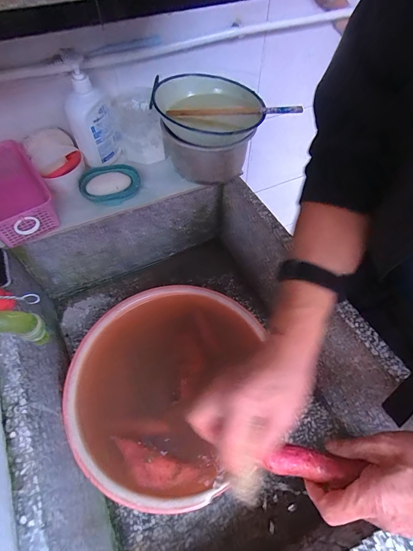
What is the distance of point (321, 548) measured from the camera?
0.380 metres

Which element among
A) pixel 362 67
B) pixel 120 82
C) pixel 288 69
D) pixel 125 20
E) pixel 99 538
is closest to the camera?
pixel 362 67

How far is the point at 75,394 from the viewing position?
48.5 centimetres

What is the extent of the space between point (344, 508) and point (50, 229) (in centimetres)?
54.9

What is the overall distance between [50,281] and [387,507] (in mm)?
655

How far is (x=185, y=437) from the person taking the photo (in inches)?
17.98

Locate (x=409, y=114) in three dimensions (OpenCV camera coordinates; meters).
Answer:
(0.200, -0.158, 0.298)

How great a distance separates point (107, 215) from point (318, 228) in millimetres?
395

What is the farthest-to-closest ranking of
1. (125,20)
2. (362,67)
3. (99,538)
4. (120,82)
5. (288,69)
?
(288,69)
(120,82)
(125,20)
(99,538)
(362,67)

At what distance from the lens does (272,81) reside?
2.371 ft

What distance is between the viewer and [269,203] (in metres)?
1.066

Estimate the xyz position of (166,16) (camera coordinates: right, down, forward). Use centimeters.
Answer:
(-6.9, -45.4, 53.0)

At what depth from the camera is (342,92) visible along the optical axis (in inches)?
11.58

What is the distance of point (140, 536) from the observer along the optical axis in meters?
0.474

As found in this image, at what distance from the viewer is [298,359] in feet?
0.970

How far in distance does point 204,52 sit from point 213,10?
0.068 metres

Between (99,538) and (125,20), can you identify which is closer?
(99,538)

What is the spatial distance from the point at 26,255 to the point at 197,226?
14.41 inches

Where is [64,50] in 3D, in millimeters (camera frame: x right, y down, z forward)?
(-231, -365, 493)

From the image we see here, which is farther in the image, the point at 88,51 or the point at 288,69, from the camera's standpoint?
the point at 288,69

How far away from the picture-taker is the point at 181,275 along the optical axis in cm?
75.0

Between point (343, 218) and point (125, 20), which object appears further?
point (125, 20)

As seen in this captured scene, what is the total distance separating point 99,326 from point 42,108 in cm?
40.0
